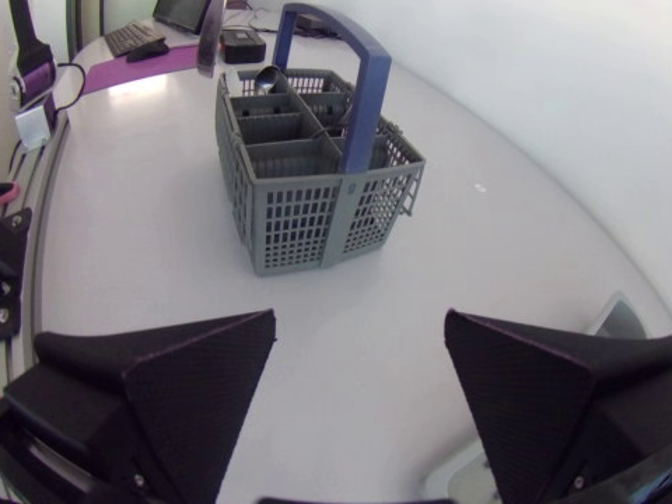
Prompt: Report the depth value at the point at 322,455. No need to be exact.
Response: Approx. 8 inches.

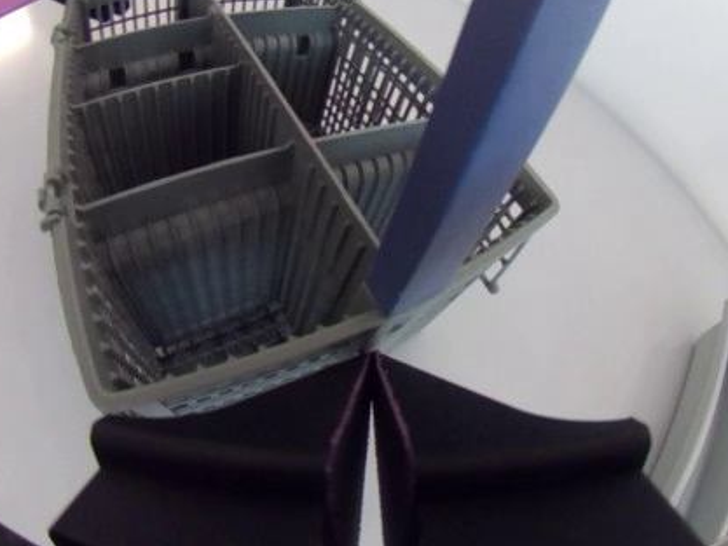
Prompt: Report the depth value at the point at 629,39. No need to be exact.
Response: Approx. 16 inches.

